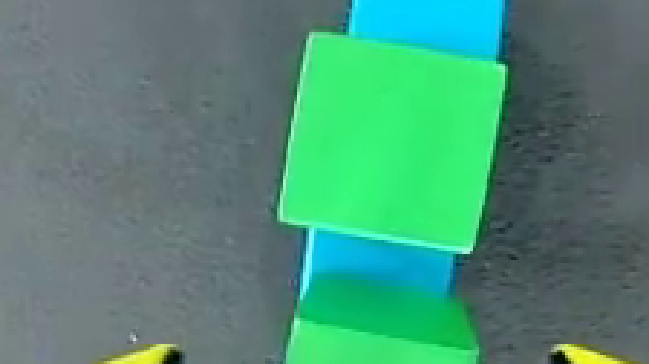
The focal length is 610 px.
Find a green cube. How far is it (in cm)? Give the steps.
Location: (390, 145)
Edges: (291, 125), (490, 159)
Apparent size = √((490 - 291)² + (159 - 125)²) = 202 px
Physical size ≈ 3.0 cm
Distance = focal length · physical size / apparent size = 610 · 3.0 / 202 = 9.1 cm
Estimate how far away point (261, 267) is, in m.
0.151
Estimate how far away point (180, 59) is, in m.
0.149
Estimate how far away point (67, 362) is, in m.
0.155
